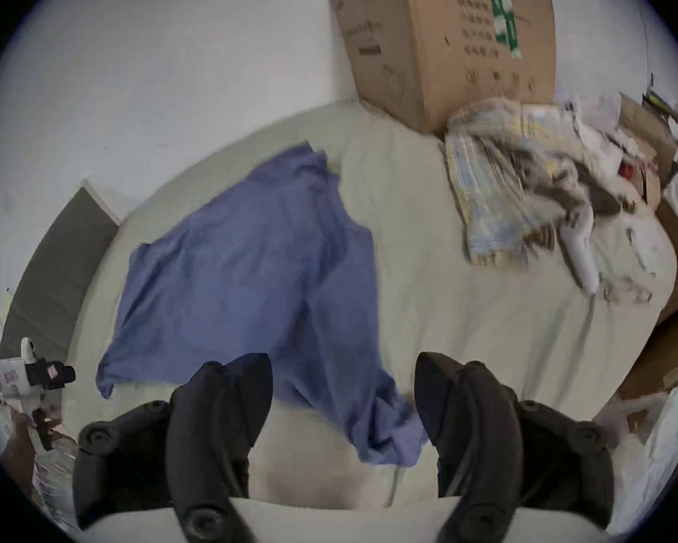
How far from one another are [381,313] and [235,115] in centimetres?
101.8

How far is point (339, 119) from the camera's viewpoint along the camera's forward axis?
0.625 m

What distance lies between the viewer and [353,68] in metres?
0.671

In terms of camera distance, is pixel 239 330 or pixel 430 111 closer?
pixel 239 330

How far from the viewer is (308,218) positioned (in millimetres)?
344

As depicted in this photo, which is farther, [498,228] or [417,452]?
[498,228]

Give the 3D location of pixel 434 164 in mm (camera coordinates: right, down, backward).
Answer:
(183, -203, -369)

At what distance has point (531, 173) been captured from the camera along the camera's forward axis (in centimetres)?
24.1

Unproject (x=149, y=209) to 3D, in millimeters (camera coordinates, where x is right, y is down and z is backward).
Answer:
(-831, -260, -727)

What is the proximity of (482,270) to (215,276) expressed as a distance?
381 mm

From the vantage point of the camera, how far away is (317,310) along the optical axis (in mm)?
225

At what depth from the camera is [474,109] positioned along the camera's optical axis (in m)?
0.316

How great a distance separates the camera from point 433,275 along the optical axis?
0.254 m

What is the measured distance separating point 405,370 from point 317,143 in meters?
0.564

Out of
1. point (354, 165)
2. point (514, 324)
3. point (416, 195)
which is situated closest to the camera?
point (514, 324)

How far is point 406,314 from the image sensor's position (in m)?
0.238

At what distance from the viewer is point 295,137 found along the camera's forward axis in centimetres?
61.3

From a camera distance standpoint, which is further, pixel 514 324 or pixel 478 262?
pixel 478 262

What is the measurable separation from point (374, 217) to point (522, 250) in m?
0.217

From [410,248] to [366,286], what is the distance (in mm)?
80

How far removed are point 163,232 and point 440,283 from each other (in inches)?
27.57

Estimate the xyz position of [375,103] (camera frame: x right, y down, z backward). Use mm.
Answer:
(130, -596, -645)

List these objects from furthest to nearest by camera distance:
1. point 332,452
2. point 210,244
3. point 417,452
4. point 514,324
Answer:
point 210,244
point 514,324
point 332,452
point 417,452
